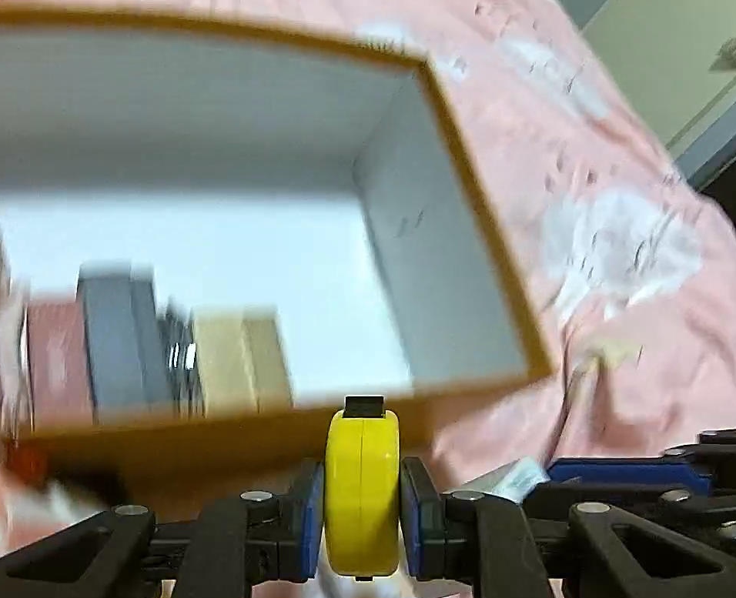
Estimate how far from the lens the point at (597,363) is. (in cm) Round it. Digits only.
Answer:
36
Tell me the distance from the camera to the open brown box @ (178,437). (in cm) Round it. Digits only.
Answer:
18
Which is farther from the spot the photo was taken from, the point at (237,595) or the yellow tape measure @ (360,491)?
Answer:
yellow tape measure @ (360,491)
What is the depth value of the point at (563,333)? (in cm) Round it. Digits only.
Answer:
41
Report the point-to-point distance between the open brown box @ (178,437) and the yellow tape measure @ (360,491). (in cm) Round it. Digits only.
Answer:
8
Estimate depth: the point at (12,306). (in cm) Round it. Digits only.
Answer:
18
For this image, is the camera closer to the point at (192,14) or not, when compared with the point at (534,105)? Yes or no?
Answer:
Yes.
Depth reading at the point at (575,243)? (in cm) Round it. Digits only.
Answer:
49
